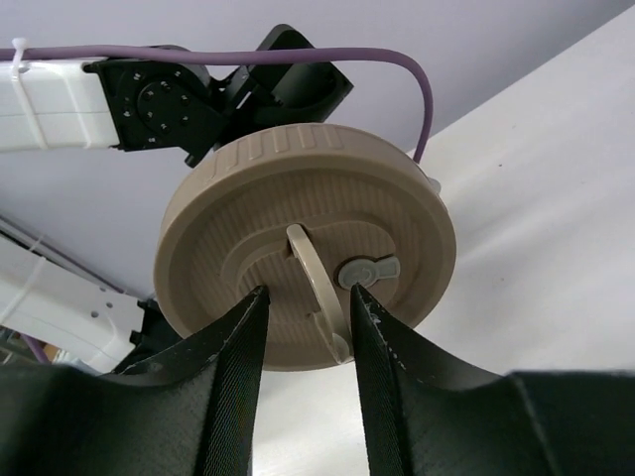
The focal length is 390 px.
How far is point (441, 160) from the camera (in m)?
0.511
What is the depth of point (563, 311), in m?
0.305
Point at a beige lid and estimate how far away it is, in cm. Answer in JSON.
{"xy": [362, 200], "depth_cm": 13.5}
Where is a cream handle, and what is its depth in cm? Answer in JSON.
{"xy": [342, 354], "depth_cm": 13.6}
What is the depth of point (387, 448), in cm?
7.8
